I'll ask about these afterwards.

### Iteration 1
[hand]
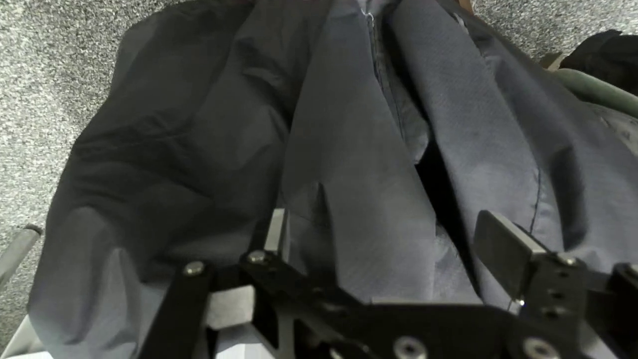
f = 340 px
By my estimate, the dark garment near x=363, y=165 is 6 in from the camera.
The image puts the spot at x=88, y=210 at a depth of 8 in.
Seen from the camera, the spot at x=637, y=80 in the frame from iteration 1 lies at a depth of 19 in.

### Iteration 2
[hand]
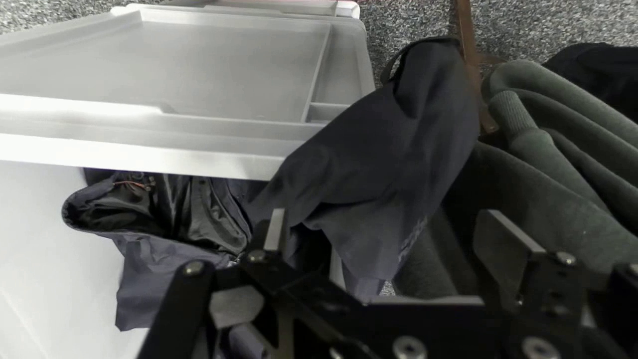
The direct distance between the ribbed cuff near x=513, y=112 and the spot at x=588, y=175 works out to 3 in.
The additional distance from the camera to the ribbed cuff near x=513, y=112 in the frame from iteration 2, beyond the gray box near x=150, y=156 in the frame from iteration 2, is 6 in.
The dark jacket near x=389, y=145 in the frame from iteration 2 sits 7 in from the camera.
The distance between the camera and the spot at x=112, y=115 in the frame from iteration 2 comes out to 8 in.
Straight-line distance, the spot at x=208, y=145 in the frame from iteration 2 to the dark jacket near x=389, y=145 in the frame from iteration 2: 4 in.
